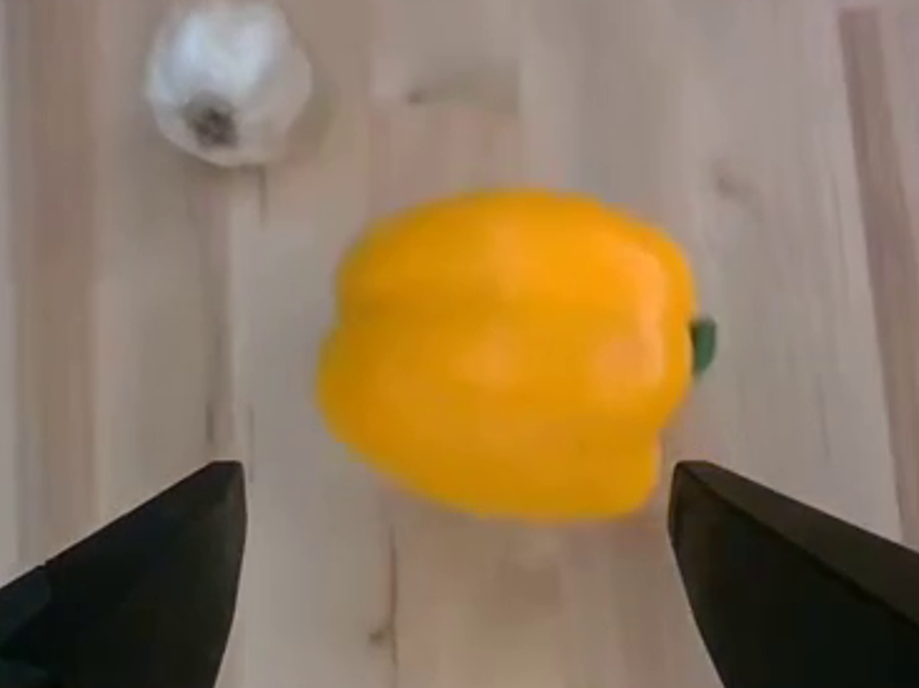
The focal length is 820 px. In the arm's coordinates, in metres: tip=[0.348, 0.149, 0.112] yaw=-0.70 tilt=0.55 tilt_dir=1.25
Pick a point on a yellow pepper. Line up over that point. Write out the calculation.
Yellow pepper: at (512, 354)
Where the gripper would land: (522, 501)
Error right in the image ≈ 0.000 m
Error up in the image ≈ 0.028 m
Image right, in the arm's axes = (cos(yaw), sin(yaw)) = (cos(-0.70), sin(-0.70)) = (0.765, -0.644)
Image up, in the arm's axes = (-sin(yaw), cos(yaw)) = (0.644, 0.765)
Move = error right × image right + error up × image up = 0.000 × (0.765, -0.644) + 0.028 × (0.644, 0.765) = (0.018, 0.021) m
New position = tip + move = (0.348, 0.149) + (0.018, 0.021) = (0.366, 0.170) m
Distance to move = √(0.018² + 0.021²) = 0.028 m
Lined up already (within 0.02 m)? 0.028 ≥ 0.02, so no
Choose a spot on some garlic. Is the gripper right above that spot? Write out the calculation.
Garlic: at (226, 81)
Where the gripper would land: (522, 501)
Error right in the image ≈ -0.073 m
Error up in the image ≈ 0.104 m
Image right, in the arm's axes = (cos(yaw), sin(yaw)) = (cos(-0.70), sin(-0.70)) = (0.765, -0.644)
Image up, in the arm's axes = (-sin(yaw), cos(yaw)) = (0.644, 0.765)
Move = error right × image right + error up × image up = -0.073 × (0.765, -0.644) + 0.104 × (0.644, 0.765) = (0.011, 0.127) m
New position = tip + move = (0.348, 0.149) + (0.011, 0.127) = (0.359, 0.276) m
Distance to move = √(0.011² + 0.127²) = 0.127 m
Lined up (within 0.02 m)? 0.127 ≥ 0.02, so no
